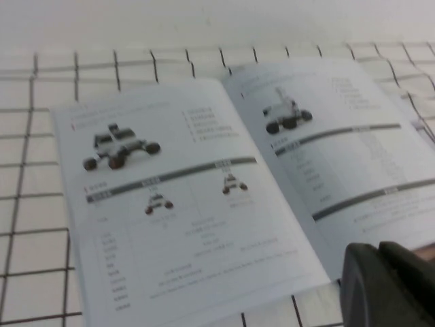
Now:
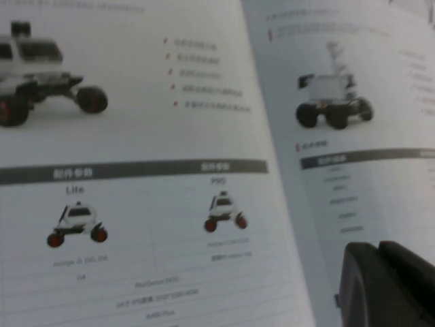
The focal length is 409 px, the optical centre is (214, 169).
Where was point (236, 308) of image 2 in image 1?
[250, 227]
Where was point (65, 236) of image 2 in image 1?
[153, 208]
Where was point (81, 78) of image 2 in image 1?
[145, 140]
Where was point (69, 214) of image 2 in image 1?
[153, 199]
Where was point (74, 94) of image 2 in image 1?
[144, 148]
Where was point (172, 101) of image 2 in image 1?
[192, 139]
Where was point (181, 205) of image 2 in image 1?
[207, 184]
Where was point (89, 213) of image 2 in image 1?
[162, 197]
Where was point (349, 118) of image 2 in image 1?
[297, 122]
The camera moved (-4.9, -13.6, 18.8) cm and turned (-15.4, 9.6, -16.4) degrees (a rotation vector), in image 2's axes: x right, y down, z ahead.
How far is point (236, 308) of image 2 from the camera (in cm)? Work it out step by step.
In image 1: (250, 227)
Lens distortion: small
With the camera's turn undone = (250, 227) rotated by (15.4, -9.6, 16.4) degrees = (180, 116)
Shift in y = 116 - 308 = -192 px
Pixels from centre = 116 - 169 = -53 px
Depth = (focal length * move down - pixels from centre * move ahead) / shift = (409 * (-13.6) - (-53) * 18.8) / (-192) = (-5562.4 - (-996.4)) / (-192) = -4566 / (-192) = 23.8 cm
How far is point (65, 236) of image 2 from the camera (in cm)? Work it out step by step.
In image 1: (153, 208)
Lens distortion: small
With the camera's turn undone = (153, 208) rotated by (15.4, -9.6, 16.4) degrees = (86, 67)
Shift in y = 67 - 236 = -169 px
Pixels from centre = 67 - 169 = -102 px
Depth = (focal length * move down - pixels from centre * move ahead) / shift = (409 * (-13.6) - (-102) * 18.8) / (-169) = (-5562.4 - (-1917.6)) / (-169) = -3644.8 / (-169) = 21.6 cm
